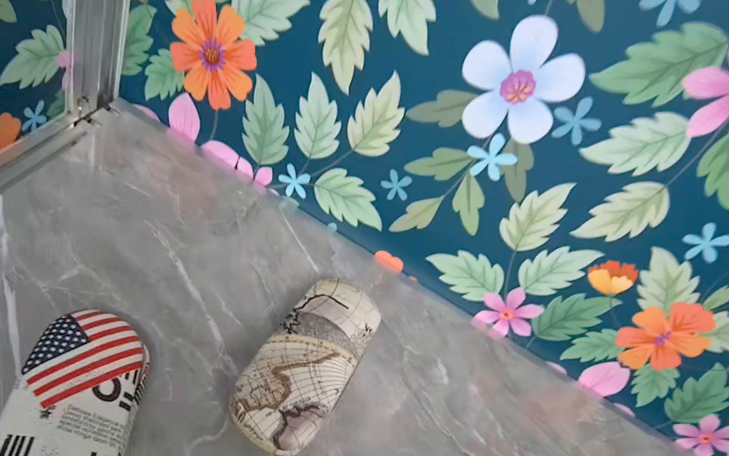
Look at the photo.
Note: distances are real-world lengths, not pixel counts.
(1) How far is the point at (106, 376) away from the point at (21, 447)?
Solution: around 53 mm
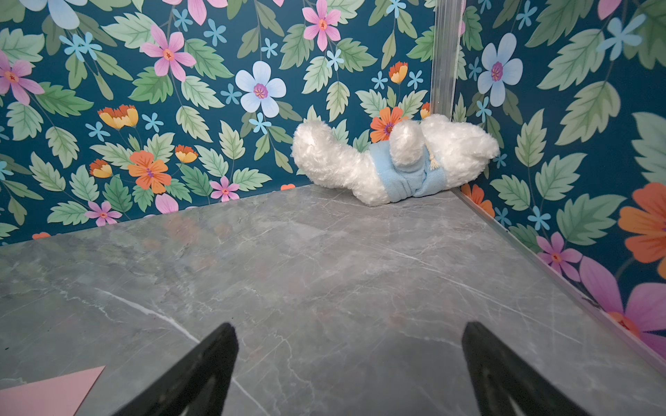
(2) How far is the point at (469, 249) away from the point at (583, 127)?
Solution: around 169 mm
